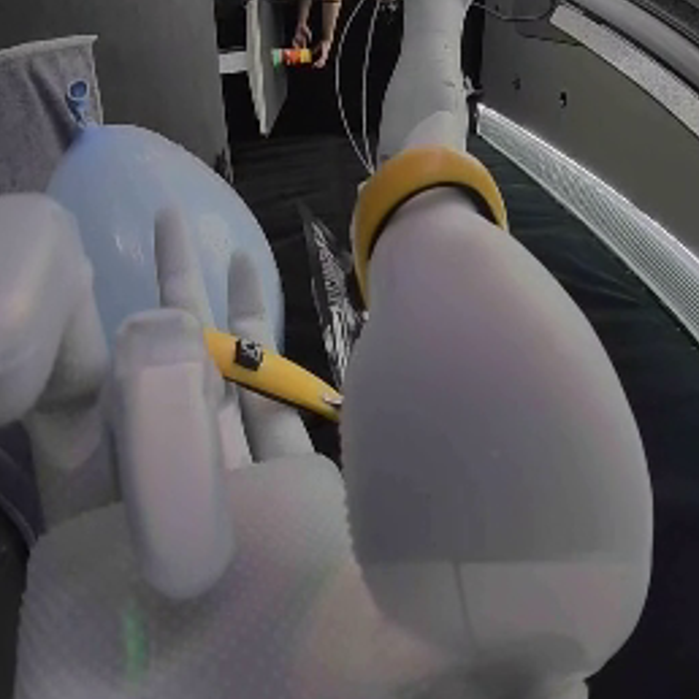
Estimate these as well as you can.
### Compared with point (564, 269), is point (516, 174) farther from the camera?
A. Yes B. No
A

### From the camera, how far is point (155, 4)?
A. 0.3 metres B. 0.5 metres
A

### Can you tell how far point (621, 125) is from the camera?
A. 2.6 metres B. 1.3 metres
B

